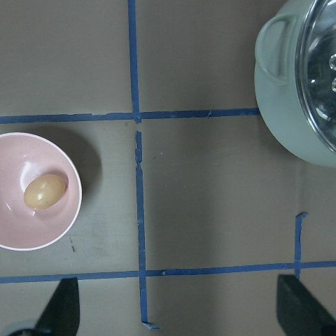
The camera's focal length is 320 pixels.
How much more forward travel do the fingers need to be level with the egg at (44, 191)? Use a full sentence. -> Looking down the gripper's axis, the fingertips are behind the egg at (44, 191) by 10.7 in.
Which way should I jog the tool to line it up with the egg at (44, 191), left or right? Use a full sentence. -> Measured against the claw, the egg at (44, 191) lies left.
